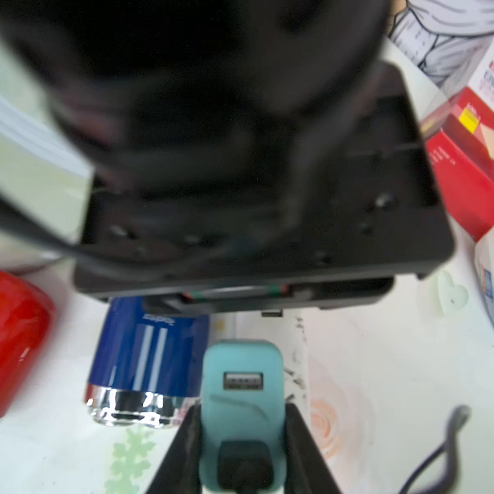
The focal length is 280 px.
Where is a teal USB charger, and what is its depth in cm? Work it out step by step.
Location: (242, 410)
Edges: (201, 416), (284, 416)
Size in the image = 284 - 201 = 83 px
Real size ≈ 2.2 cm
Depth = focal length × real size / size in the image = 280 × 2.2 / 83 = 7.4 cm
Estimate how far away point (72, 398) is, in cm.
14.9
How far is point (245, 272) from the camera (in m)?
0.068
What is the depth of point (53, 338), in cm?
15.3
